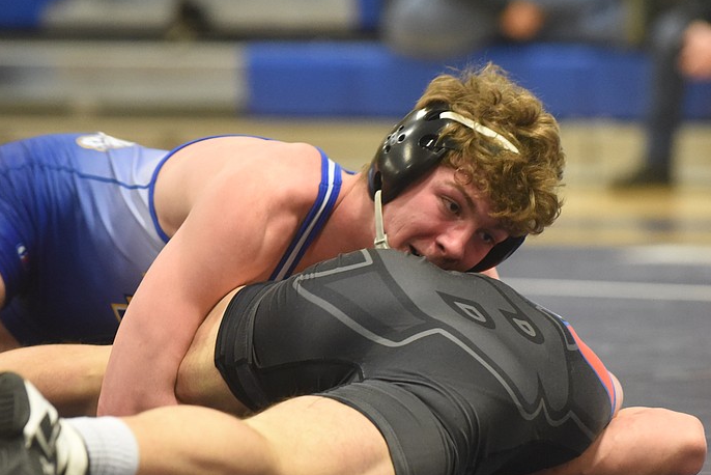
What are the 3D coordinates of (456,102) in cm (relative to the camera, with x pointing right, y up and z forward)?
(15, 20, 472)

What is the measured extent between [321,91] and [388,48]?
0.44m

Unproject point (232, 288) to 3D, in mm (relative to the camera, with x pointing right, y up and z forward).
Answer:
(-173, -72, 4607)

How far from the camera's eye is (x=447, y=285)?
4.50 m

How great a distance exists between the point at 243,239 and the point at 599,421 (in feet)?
1.83

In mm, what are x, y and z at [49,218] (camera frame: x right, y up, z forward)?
(-501, 31, 5338)

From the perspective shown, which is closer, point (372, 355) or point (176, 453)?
point (176, 453)

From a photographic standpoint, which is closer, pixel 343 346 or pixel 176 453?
pixel 176 453

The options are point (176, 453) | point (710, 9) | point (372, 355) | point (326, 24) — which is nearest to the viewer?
point (176, 453)

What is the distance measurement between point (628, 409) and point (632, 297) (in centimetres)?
390

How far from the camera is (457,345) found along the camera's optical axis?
4.30 meters

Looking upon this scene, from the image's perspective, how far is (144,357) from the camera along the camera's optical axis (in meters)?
4.46

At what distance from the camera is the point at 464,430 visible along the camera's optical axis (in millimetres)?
4140

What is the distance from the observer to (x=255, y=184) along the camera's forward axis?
4.59m

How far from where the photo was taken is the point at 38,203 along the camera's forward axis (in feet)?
17.5

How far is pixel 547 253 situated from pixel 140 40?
283 inches

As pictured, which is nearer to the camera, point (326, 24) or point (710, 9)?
point (710, 9)

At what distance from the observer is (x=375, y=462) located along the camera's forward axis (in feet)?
13.2

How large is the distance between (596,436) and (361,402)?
568 mm

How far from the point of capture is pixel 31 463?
10.9ft

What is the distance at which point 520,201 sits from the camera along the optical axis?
15.0 ft

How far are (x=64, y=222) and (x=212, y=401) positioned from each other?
88 cm

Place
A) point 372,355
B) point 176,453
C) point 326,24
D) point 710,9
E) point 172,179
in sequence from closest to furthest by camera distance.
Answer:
point 176,453 < point 372,355 < point 172,179 < point 710,9 < point 326,24
